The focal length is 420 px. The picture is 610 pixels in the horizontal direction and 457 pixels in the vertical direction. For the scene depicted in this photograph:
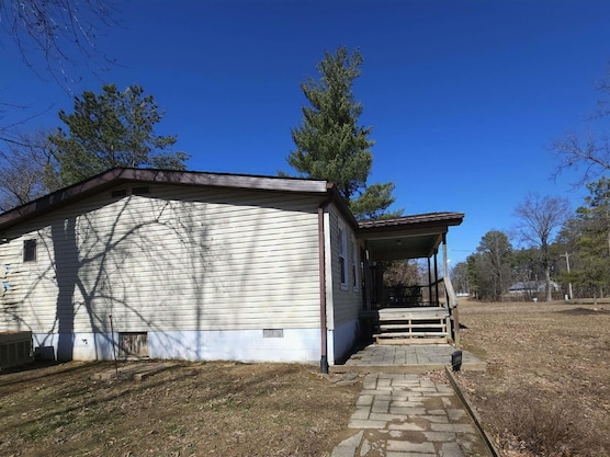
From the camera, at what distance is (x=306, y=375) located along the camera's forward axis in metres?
6.82

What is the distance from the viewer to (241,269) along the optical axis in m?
8.14

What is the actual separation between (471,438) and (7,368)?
8.81 meters

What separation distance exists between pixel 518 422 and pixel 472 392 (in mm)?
1582

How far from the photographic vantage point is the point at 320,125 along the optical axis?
23.9 m

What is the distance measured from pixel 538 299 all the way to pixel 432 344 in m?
44.9

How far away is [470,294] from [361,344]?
71615 millimetres

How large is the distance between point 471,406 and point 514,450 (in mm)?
988

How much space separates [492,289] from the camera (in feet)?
180

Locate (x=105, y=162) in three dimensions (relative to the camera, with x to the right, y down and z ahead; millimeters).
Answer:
(-10712, -3544, 22588)

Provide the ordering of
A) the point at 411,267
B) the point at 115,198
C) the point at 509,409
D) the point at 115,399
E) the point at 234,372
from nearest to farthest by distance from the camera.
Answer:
the point at 509,409
the point at 115,399
the point at 234,372
the point at 115,198
the point at 411,267

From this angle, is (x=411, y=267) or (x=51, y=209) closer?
(x=51, y=209)

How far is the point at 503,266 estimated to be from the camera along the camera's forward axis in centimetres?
6148

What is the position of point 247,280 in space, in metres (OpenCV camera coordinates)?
(-1.11, 1.00, 8.08)

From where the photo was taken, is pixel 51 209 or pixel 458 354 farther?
pixel 51 209

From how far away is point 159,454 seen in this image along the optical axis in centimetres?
384

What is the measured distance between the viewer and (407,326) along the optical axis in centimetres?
1007

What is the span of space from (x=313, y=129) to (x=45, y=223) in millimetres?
16959

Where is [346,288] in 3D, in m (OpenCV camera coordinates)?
(0.91, 1.34, 9.26)

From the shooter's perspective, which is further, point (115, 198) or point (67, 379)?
point (115, 198)

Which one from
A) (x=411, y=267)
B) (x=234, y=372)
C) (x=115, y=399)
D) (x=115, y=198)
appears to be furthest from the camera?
(x=411, y=267)

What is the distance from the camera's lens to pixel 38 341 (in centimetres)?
957

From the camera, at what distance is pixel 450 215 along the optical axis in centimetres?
1001
